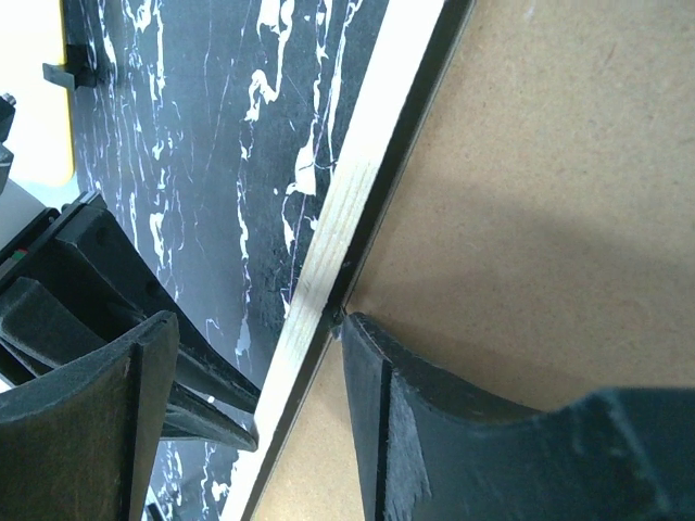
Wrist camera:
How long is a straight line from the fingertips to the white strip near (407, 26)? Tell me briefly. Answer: Around 9.1 cm, I'd say.
